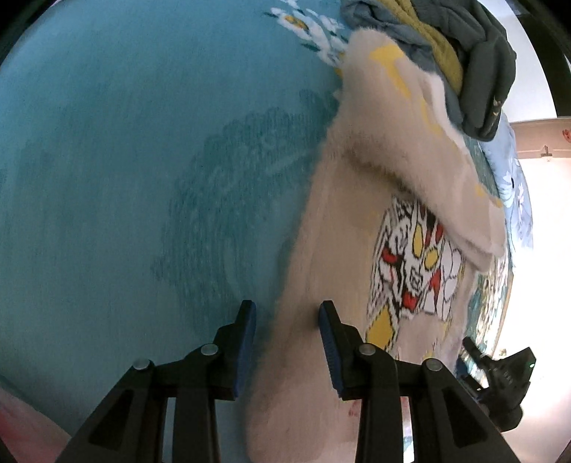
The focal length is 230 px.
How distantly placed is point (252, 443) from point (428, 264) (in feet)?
0.686

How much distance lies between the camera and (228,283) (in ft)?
0.380

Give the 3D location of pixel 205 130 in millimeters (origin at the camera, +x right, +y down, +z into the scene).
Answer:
(-43, -57, 112)

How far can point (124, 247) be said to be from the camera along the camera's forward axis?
0.091 metres

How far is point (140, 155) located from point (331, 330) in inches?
4.97

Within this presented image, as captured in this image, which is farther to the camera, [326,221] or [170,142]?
[326,221]

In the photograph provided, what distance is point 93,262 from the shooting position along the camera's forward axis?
0.082 meters

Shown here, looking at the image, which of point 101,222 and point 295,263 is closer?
point 101,222

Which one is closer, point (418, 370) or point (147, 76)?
point (418, 370)

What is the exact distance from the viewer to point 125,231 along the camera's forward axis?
0.300ft

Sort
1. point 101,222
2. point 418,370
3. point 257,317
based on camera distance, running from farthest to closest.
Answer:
point 257,317 → point 101,222 → point 418,370

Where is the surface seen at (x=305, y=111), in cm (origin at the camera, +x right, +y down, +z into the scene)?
(1.4, -8.5, 14.4)

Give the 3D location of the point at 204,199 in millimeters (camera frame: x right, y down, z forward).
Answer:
(-42, -17, 111)

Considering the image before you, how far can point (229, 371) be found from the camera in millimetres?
65

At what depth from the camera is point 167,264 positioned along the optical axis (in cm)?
10.1

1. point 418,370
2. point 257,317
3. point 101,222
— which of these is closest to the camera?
point 418,370

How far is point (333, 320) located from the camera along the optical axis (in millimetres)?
99

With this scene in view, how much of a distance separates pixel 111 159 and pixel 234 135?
70mm

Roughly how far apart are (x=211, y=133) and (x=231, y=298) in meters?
0.092

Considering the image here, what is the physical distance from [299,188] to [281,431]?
0.166 meters

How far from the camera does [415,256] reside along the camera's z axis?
17.0 centimetres

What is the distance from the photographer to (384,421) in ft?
0.133

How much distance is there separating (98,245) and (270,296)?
98mm
